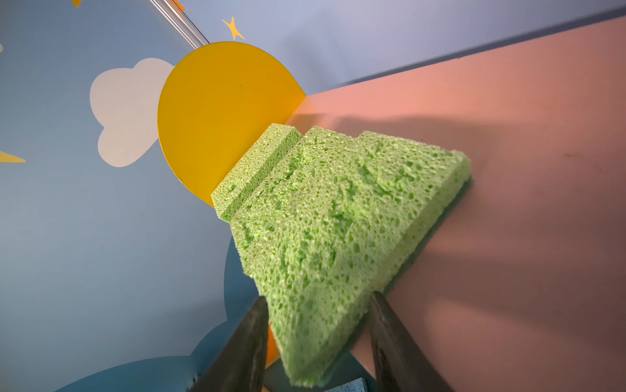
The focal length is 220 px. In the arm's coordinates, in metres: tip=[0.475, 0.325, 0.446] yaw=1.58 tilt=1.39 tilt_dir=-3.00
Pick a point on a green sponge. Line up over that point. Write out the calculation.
Green sponge: pixel (329, 226)
Where the gripper would land: (323, 313)
Offset right in the picture ≈ 0.007 m
Offset up in the picture ≈ 0.042 m
Picture right, in the arm's axes = (cos(yaw), sin(yaw)) = (cos(1.58), sin(1.58)) = (-0.009, 1.000)
Picture up, in the arm's axes = (-sin(yaw), cos(yaw)) = (-1.000, -0.009)
Move = offset right × picture right + offset up × picture up = 0.007 × (-0.009, 1.000) + 0.042 × (-1.000, -0.009) = (-0.042, 0.007) m
Target = tip + move = (0.475, 0.325) + (-0.042, 0.007) = (0.433, 0.332) m
Length of the move = √((-0.042)² + 0.007²) = 0.043 m
Lined up already (within 0.02 m)? 0.043 ≥ 0.02, so no
